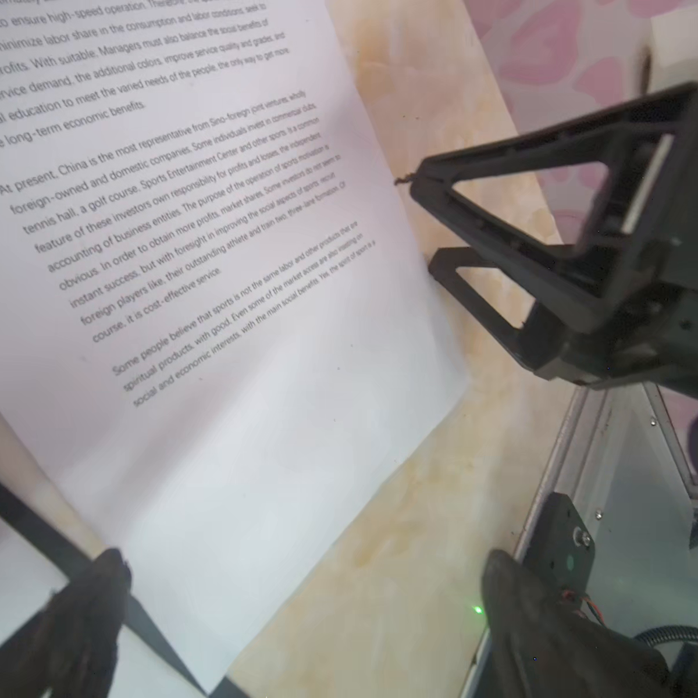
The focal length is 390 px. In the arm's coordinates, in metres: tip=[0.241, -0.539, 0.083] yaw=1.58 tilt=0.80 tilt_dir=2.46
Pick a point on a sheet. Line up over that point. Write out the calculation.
Sheet: pixel (115, 178)
Spot straight below the gripper: (195, 506)
Gap right in the image: about -0.035 m
Gap up in the image: about 0.115 m
Image right, in the arm's axes = (cos(yaw), sin(yaw)) = (cos(1.58), sin(1.58)) = (-0.009, 1.000)
Image up, in the arm's axes = (-sin(yaw), cos(yaw)) = (-1.000, -0.009)
Move = gap right * image right + gap up * image up = -0.035 * (-0.009, 1.000) + 0.115 * (-1.000, -0.009) = (-0.115, -0.036) m
Goal = tip + move = (0.241, -0.539) + (-0.115, -0.036) = (0.126, -0.575) m
Length of the move = sqrt((-0.115)^2 + (-0.036)^2) = 0.121 m
Lined up to begin with (within 0.02 m)? 0.121 >= 0.02, so no
